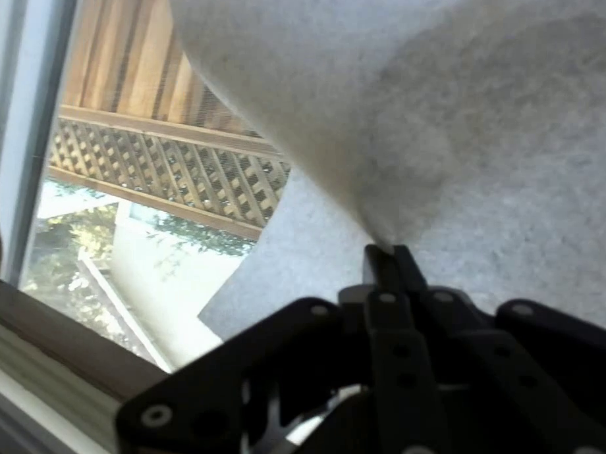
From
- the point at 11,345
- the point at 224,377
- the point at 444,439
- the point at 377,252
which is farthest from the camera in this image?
the point at 11,345

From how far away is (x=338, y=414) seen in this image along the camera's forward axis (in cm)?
8.9

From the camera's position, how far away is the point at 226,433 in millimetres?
87

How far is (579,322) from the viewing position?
4.57 inches

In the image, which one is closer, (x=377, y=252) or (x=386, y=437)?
(x=386, y=437)

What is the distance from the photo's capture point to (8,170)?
0.48 meters

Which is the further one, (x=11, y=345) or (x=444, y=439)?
(x=11, y=345)

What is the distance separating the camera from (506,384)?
8.8 cm

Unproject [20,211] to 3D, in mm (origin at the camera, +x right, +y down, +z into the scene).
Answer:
(-296, -16, 502)

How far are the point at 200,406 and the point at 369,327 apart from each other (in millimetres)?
41

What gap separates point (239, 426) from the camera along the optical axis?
86 mm

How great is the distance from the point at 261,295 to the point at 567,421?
0.481ft

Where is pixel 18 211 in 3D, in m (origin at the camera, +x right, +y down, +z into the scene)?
(-0.297, -0.016, 0.501)

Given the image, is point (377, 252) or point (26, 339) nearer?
point (377, 252)

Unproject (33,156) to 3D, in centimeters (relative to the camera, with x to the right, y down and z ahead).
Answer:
(-28.1, -7.3, 50.1)

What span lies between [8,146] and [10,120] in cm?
2.6

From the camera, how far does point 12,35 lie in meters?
0.45

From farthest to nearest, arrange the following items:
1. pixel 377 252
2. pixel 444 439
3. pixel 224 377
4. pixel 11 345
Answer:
pixel 11 345 > pixel 377 252 > pixel 224 377 > pixel 444 439

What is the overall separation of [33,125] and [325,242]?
428mm

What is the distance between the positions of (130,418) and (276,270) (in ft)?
0.41

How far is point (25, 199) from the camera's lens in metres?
0.50

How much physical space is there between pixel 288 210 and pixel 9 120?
39.6 cm

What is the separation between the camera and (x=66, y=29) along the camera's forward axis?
492 mm
